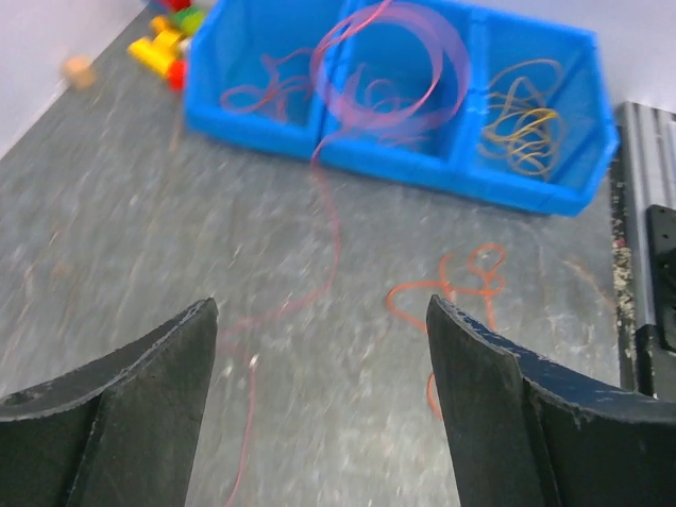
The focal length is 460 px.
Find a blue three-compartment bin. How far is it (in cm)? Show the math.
Pixel: (403, 168)
Edges: (193, 39), (616, 133)
Size in pixels = sqrt((616 - 193)**2 + (133 - 39)**2) = 433 px
True size ~ 45.9 cm
Depth = focal length * true size / size in pixels = 460 * 45.9 / 433 = 48.8 cm
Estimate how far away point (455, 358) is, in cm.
11.8
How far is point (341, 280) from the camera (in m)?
0.48
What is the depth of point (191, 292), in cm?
45.3
